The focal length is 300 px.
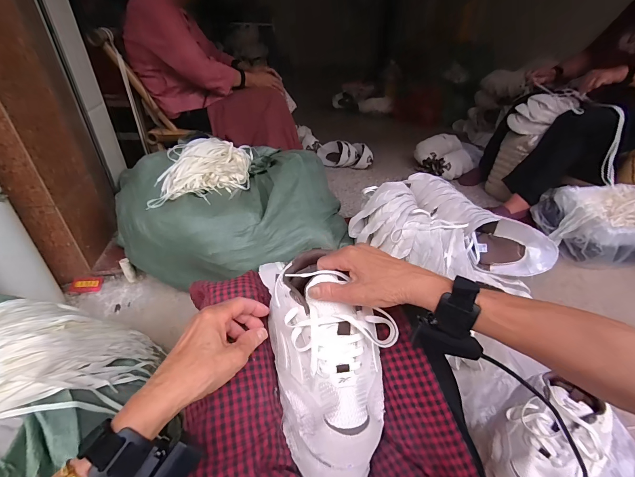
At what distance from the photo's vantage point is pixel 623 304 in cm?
105.2

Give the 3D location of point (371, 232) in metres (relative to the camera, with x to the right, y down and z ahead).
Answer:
(0.152, -0.017, 0.863)

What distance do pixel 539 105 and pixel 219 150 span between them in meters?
1.19

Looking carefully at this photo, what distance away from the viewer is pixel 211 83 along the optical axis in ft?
3.80

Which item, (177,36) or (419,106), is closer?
(177,36)

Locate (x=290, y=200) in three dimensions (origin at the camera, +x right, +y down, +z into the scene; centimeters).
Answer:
(-7.7, -11.0, 87.3)

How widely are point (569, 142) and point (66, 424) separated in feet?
5.58

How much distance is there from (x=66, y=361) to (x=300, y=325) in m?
0.42

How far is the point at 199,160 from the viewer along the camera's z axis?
900 millimetres

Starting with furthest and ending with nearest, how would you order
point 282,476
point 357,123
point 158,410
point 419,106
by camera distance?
point 357,123 > point 419,106 > point 282,476 > point 158,410

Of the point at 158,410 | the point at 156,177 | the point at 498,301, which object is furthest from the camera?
the point at 156,177

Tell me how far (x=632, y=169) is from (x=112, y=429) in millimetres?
1684

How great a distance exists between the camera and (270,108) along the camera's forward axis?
1245 mm

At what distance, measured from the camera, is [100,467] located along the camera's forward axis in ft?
0.74

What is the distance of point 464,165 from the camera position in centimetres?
151.1

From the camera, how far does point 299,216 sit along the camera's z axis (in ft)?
2.88

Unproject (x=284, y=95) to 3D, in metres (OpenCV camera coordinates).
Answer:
(-0.154, -0.677, 1.436)

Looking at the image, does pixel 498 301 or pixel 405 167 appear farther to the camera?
pixel 405 167

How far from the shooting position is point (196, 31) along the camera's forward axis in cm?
119.4

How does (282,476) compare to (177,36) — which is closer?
(282,476)

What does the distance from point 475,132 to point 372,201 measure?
1703 millimetres

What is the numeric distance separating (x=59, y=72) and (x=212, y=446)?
1093 mm

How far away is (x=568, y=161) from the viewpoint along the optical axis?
49.67 inches
